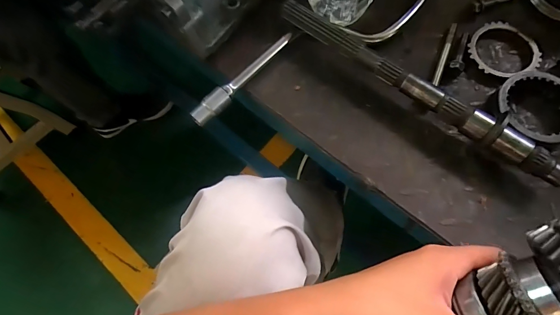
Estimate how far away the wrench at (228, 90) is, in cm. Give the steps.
Edges: (194, 121), (293, 34)
Real size across the view: about 12.9 cm
Size in pixels = sqrt((293 - 194)^2 + (121 - 34)^2) = 132 px
Focal length: about 330 px
Depth = focal length * real size / size in pixels = 330 * 12.9 / 132 = 32.2 cm
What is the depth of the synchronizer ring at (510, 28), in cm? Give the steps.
Edges: (467, 52), (541, 52)
Real size across the view: about 7.2 cm
Size in pixels = 541 - 467 = 74 px
Depth = focal length * real size / size in pixels = 330 * 7.2 / 74 = 32.1 cm
